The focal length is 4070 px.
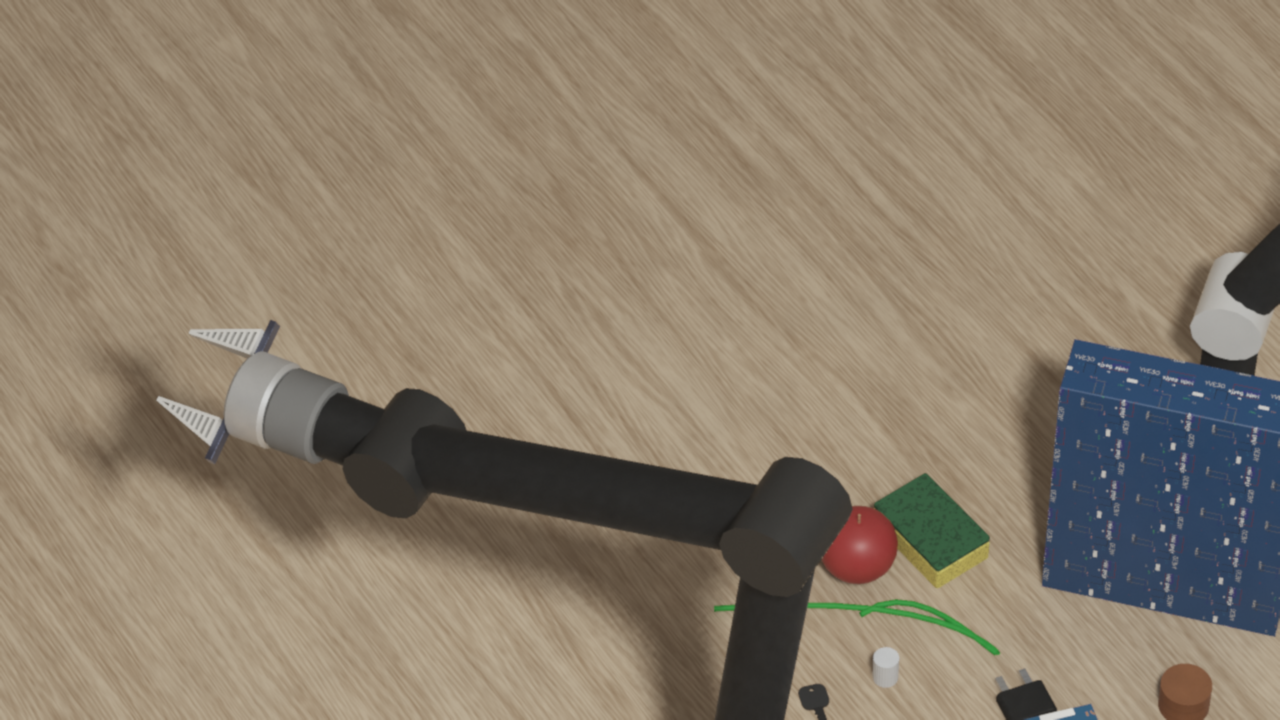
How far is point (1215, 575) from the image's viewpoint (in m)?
3.49

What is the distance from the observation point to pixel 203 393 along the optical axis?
373.1 cm

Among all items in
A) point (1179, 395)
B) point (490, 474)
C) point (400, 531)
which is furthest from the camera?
point (400, 531)

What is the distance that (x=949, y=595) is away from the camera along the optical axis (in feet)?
11.69

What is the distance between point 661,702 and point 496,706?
0.14 m

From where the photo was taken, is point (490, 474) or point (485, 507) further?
point (485, 507)

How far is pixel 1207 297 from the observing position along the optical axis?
11.612 feet

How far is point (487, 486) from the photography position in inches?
123.00

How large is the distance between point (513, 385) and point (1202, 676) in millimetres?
697

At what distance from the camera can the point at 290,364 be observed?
323.6cm

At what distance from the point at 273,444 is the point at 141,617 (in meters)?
0.40

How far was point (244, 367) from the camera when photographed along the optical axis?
3227 millimetres

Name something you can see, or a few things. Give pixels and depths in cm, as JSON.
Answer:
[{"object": "key", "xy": [814, 699], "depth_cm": 349.1}, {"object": "cap", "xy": [885, 667], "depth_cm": 348.0}]

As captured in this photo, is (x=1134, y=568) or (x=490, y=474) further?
(x=1134, y=568)

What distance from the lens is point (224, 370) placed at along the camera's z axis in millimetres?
3748

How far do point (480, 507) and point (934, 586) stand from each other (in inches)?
16.25

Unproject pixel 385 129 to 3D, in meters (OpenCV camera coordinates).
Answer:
(-0.247, -0.223, 3.943)

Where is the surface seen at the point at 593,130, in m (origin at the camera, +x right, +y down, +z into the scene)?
(-0.045, -0.222, 3.937)
